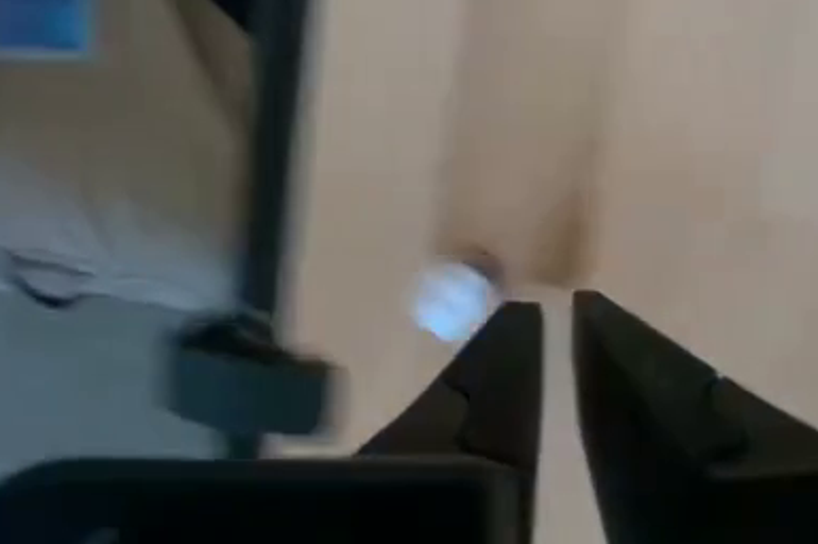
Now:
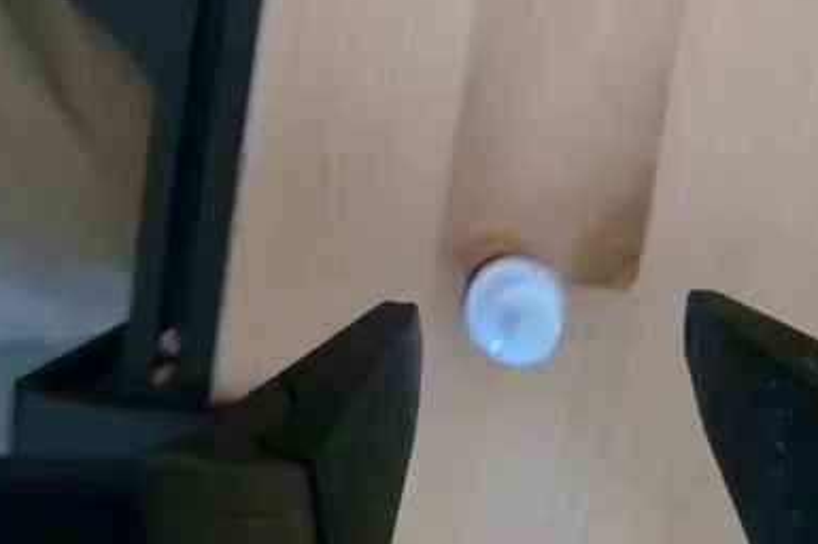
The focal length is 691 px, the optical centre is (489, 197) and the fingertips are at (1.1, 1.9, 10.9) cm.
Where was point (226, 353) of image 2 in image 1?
[297, 326]
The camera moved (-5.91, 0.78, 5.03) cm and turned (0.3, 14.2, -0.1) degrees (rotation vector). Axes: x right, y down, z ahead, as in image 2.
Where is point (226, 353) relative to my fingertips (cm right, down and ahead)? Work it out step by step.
Match in image 1: (297, 326)
Lens distortion: small
Corrected for the turn = (297, 326) rotated by (-0.3, -14.2, 0.1) degrees = (94, 344)
Disparity in x = 94 - 226 = -132 px
Pixels from centre = 94 - 489 = -395 px
Depth = (focal length * move right - pixels from centre * move ahead) / disparity = (691 * (-5.91) - (-395) * 5.03) / (-132) = (-4083.81 - (-1986.85)) / (-132) = -2096.96 / (-132) = 15.9 cm
Right of the camera = (x - centre x) * depth / focal length = (226 - 489) * 15.9 / 691 = -6.1 cm
Down from the camera = (y - centre y) * depth / focal length = (353 - 197) * 15.9 / 691 = 3.6 cm
From the fingertips = (right, down, depth) - fingertips = (-6.1, 3.6, 15.9) - (1.1, 1.9, 10.9) = (-7.2, 1.7, 5.0) cm
Between the fingers? no
